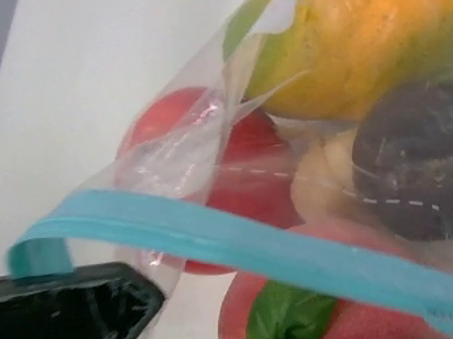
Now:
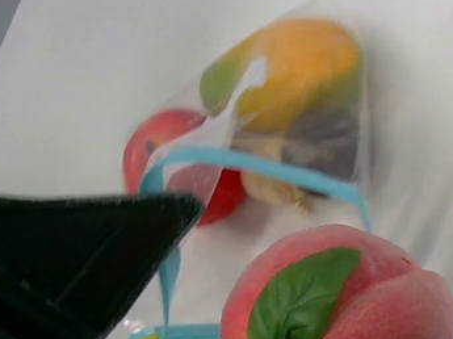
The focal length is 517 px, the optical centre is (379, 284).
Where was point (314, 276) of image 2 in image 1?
moved
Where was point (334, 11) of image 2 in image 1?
out of view
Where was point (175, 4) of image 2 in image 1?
out of view
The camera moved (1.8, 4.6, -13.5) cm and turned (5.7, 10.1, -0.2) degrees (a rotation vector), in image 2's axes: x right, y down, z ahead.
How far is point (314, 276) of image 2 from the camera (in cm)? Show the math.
In image 1: it moved, so can't triangulate
Estimated depth ≈ 13.2 cm
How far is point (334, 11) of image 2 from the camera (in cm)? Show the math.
In image 1: out of view, so can't triangulate
Estimated depth ≈ 36.9 cm
